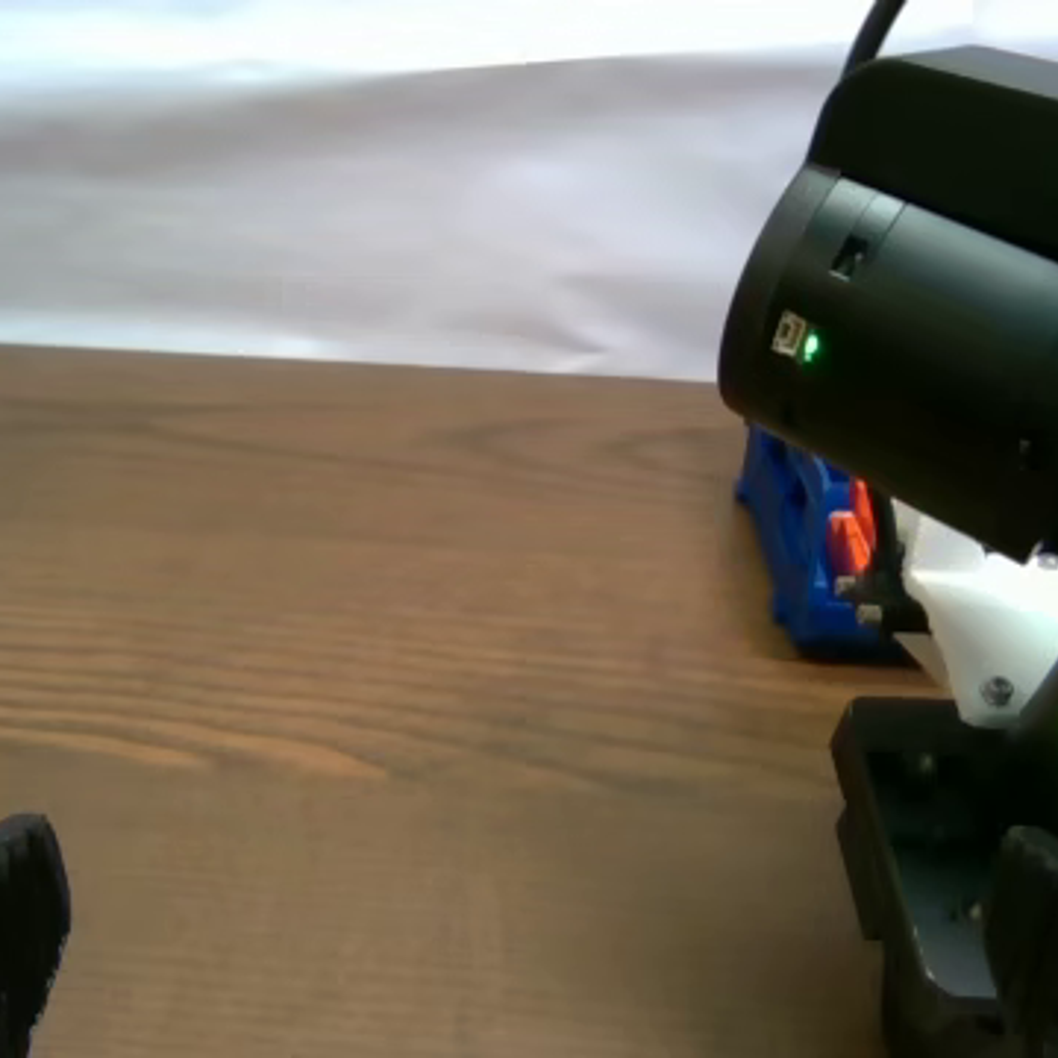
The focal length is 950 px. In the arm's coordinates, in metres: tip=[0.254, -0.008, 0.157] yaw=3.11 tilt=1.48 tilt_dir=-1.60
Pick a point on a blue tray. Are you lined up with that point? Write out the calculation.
Blue tray: at (786, 542)
Where the gripper would land if lowered vertically: below the picture
Gap right in the picture ≈ 0.116 m
Gap up in the picture ≈ 0.284 m
Picture right, in the arm's axes = (cos(yaw), sin(yaw)) = (cos(3.11), sin(3.11)) = (-1.000, 0.032)
Picture up, in the arm's axes = (-sin(yaw), cos(yaw)) = (-0.032, -1.000)
Move = gap right * picture right + gap up * picture up = 0.116 * (-1.000, 0.032) + 0.284 * (-0.032, -1.000) = (-0.125, -0.280) m
New position = tip + move = (0.254, -0.008) + (-0.125, -0.280) = (0.129, -0.288) m
Length of the move = sqrt((-0.125)^2 + (-0.280)^2) = 0.307 m
Lined up (within 0.02 m)? 0.307 >= 0.02, so no
